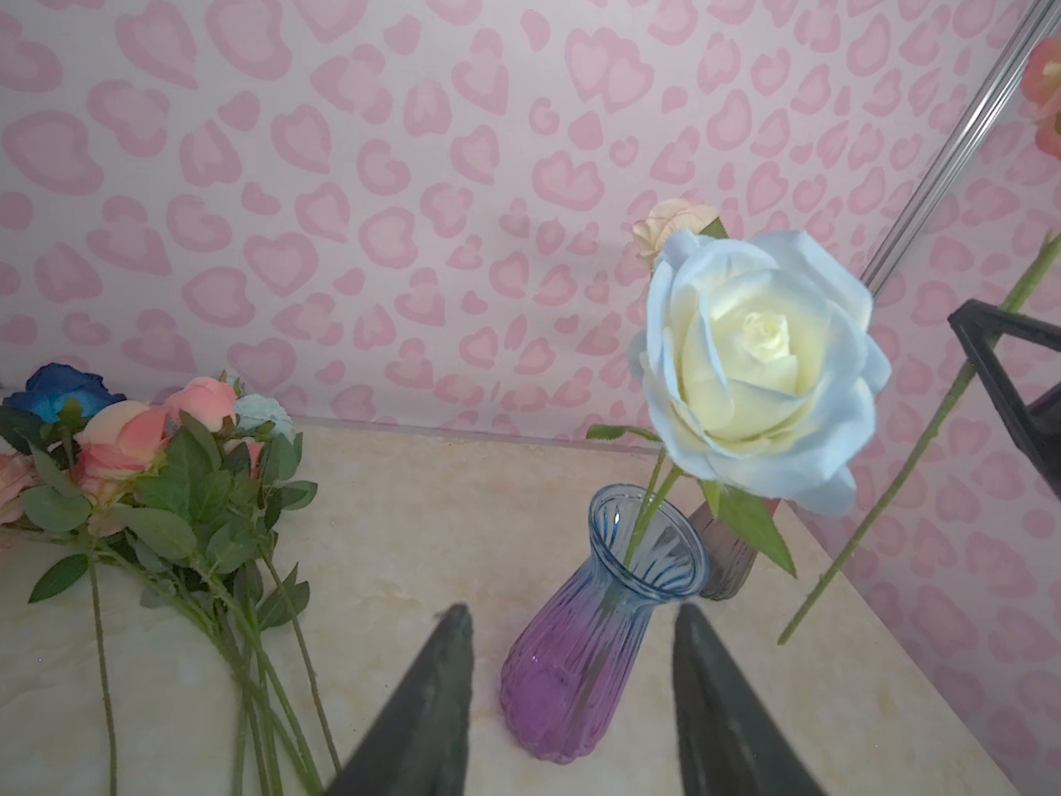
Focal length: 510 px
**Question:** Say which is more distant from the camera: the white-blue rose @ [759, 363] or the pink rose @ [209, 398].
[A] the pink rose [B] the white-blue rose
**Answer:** [A]

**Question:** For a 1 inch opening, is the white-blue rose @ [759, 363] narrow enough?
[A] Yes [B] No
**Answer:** [B]

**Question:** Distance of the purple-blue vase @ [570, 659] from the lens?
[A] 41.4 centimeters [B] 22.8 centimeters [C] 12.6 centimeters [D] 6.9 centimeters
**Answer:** [A]

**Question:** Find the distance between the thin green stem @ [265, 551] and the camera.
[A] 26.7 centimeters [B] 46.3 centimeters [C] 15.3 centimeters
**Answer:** [B]

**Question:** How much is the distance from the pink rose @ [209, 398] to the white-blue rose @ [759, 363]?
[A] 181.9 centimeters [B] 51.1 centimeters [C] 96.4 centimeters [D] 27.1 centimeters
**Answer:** [B]

